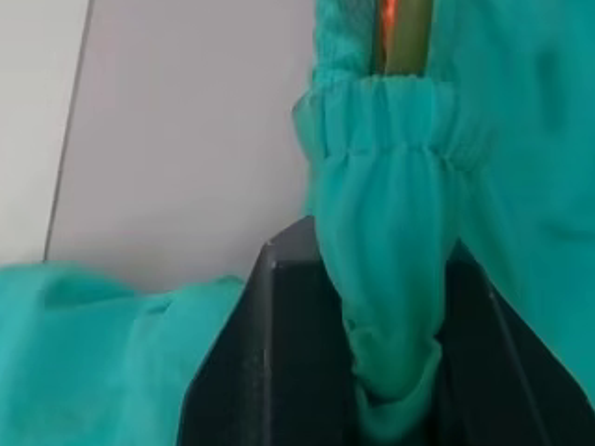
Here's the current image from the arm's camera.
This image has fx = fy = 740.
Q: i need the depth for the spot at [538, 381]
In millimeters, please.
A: 64 millimeters.
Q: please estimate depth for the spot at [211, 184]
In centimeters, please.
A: 28.5 centimeters, roughly.
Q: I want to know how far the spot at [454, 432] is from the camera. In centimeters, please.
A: Looks like 6.1 centimeters.
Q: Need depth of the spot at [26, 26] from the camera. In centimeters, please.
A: That's 33.8 centimeters.
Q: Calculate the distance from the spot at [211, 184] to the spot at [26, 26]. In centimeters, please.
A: It comes to 13.2 centimeters.
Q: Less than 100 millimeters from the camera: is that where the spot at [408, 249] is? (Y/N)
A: Y
